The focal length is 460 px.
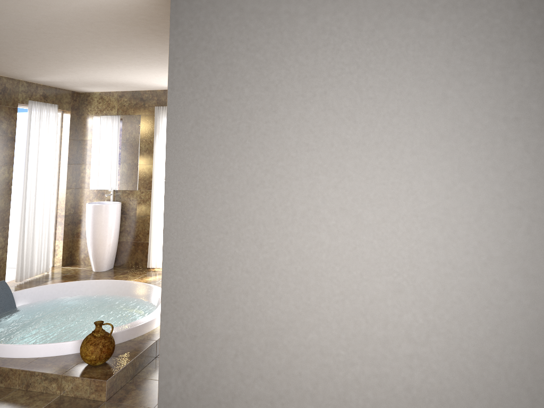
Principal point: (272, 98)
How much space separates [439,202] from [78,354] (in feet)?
9.41

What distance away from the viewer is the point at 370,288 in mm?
2053

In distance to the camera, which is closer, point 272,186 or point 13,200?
point 272,186

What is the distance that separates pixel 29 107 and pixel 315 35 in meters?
4.93

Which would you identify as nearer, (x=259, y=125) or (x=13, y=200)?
(x=259, y=125)

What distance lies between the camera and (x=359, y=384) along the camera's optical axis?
2.01 m

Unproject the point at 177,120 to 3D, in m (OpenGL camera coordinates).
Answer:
(-0.49, -0.11, -2.37)

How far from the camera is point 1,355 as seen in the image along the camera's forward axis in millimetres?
3279

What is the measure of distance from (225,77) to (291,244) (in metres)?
0.88

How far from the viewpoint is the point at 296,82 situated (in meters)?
2.25

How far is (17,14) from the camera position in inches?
122

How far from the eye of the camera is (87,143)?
681 cm

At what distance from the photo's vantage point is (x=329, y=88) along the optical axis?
221cm

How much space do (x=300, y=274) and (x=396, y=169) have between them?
662 mm

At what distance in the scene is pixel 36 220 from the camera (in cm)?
592

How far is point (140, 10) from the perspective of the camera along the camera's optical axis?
3.02 meters

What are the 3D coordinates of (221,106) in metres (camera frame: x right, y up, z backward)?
(-0.25, -0.04, -2.32)

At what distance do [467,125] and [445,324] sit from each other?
86cm

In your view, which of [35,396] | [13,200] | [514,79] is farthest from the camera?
[13,200]

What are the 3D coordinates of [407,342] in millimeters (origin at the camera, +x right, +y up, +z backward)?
(588, -1060, -1990)

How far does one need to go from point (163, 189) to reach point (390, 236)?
4871 mm

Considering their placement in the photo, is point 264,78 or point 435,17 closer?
point 435,17

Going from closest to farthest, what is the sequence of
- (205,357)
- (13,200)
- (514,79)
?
(514,79), (205,357), (13,200)
